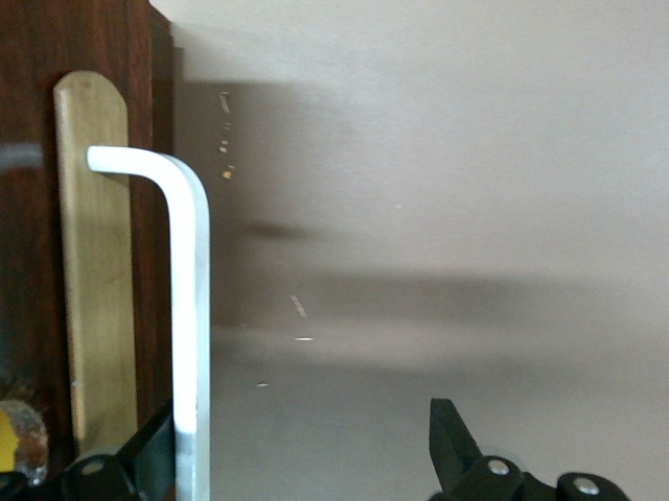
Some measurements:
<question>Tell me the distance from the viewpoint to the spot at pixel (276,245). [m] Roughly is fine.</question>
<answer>Depth: 0.28 m.</answer>
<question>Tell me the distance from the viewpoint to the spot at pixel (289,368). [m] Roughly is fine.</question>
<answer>Depth: 0.29 m.</answer>
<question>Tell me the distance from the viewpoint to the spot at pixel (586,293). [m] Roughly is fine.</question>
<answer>Depth: 0.26 m.</answer>
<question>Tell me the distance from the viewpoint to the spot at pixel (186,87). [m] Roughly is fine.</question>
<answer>Depth: 0.26 m.</answer>
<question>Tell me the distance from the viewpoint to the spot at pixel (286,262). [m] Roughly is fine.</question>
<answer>Depth: 0.28 m.</answer>
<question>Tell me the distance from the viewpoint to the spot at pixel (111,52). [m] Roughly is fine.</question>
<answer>Depth: 0.15 m.</answer>
